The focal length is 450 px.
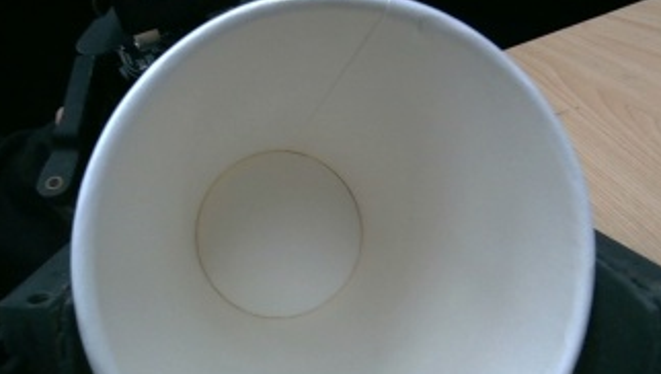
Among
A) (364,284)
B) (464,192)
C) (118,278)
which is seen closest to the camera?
(118,278)

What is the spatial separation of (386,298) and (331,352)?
17mm

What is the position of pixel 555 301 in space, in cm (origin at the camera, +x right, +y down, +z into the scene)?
(3.4, 1.7, 7.0)

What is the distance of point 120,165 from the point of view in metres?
0.060

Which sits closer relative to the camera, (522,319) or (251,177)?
(522,319)

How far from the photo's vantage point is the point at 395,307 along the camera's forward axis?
9.6cm

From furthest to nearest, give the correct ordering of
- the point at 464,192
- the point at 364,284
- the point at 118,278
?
the point at 364,284 → the point at 464,192 → the point at 118,278

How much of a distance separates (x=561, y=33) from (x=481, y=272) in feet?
1.592

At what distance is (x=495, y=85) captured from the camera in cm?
7.2

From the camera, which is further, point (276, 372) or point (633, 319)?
point (276, 372)

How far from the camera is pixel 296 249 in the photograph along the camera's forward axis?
11.3cm

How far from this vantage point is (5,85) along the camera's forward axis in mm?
864

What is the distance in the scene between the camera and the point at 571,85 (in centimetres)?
39.7

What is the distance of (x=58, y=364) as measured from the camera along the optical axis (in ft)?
0.185

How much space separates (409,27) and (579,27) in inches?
19.66

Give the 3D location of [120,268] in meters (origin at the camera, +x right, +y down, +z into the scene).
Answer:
(-0.031, 0.012, 0.062)

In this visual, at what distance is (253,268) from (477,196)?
0.057m

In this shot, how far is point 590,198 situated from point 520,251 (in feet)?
0.806

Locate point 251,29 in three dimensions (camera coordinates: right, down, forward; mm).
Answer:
(-12, -23, 66)

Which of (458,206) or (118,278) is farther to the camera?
(458,206)

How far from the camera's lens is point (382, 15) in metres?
0.069

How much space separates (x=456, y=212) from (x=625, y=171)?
0.265 metres

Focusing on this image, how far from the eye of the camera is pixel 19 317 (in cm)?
5.5
